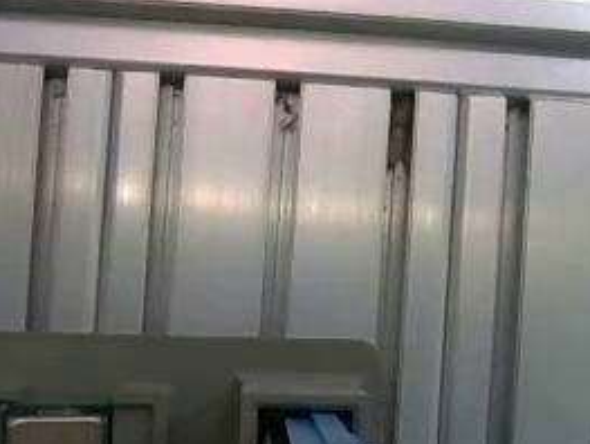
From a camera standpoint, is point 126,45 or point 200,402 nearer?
point 200,402

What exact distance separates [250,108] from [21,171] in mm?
81

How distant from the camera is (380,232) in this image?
308mm

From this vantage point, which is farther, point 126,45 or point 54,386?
point 126,45

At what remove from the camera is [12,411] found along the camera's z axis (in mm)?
277

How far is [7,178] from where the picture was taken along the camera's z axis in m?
0.304

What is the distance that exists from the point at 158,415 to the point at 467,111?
147mm

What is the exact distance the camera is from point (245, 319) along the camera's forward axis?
11.88 inches

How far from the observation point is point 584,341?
12.12 inches

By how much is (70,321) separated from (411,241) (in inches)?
4.71

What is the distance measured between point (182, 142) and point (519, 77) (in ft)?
0.389

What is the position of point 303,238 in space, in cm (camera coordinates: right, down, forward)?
(0.3, 0.6, 30.6)

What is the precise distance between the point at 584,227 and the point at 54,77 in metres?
0.192

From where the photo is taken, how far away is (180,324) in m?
0.301

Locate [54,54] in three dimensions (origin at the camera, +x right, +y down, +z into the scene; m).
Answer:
(-0.083, -0.057, 0.309)

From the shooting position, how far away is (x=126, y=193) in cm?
30.5

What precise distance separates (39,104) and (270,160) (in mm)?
82

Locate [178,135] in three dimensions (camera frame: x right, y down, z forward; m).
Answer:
(-0.041, -0.030, 0.313)

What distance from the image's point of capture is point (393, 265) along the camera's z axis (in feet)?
1.022

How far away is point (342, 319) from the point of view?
0.999 feet
